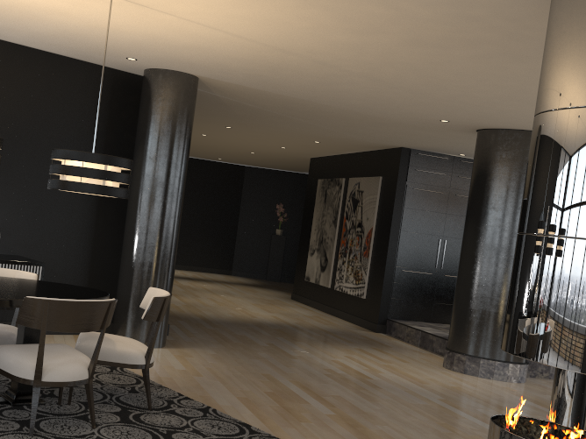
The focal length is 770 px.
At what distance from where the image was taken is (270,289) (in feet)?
54.0

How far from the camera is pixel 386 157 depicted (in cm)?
1181

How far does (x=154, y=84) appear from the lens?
756 centimetres

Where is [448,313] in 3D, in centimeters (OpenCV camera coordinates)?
(233, 141, 1171)

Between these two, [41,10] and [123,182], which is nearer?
[123,182]

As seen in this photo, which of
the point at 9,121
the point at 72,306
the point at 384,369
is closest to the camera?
the point at 72,306

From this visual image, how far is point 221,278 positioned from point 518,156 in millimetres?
10307

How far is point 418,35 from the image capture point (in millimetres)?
5236

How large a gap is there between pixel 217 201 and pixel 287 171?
1.88 m

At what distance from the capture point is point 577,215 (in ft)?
11.6

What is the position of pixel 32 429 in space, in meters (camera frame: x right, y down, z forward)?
(-1.46, 1.18, 4.23)

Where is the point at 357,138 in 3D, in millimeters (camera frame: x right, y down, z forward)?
(908, -1138, 11108)

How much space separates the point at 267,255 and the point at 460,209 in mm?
8116

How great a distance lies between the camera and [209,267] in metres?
18.9

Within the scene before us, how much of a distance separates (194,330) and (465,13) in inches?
220

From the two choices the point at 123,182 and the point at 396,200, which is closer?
the point at 123,182

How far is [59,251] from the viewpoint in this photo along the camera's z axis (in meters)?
7.58

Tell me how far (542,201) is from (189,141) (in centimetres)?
463

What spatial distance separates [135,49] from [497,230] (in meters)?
4.34

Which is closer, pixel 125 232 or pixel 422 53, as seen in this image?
pixel 422 53

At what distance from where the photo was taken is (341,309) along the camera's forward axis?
12.6m

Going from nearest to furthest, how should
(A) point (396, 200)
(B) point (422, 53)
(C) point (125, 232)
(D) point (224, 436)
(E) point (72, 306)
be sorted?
1. (E) point (72, 306)
2. (D) point (224, 436)
3. (B) point (422, 53)
4. (C) point (125, 232)
5. (A) point (396, 200)

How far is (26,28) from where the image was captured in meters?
6.46
